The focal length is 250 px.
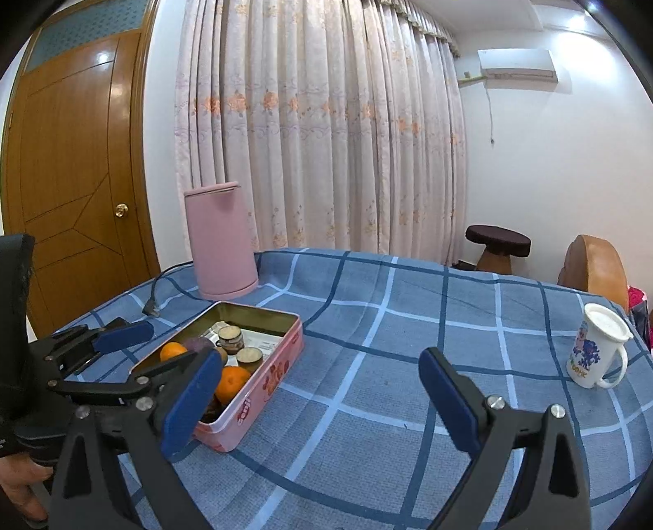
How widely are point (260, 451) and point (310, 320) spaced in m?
0.24

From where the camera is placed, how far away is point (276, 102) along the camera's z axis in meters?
1.01

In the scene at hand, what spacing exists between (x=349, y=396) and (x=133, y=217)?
3.787 feet

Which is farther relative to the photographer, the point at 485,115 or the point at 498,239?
the point at 485,115

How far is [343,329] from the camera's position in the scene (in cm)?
37.8

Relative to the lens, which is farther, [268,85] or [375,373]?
[268,85]

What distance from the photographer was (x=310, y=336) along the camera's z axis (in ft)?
1.20

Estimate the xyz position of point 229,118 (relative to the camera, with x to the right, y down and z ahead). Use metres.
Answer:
(-0.427, -0.666, 0.941)

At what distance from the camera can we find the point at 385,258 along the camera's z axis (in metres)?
0.50

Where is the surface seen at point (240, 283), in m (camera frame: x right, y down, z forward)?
(-0.175, 0.037, 0.494)

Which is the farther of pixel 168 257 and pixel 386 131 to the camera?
pixel 386 131

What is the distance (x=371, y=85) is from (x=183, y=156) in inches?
47.20

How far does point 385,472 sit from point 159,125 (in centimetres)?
133.4

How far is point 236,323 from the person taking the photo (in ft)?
1.26

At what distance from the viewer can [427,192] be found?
6.438 feet

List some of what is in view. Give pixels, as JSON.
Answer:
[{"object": "mug", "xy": [596, 348]}]

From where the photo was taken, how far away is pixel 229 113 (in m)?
0.93

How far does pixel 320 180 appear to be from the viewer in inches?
51.98
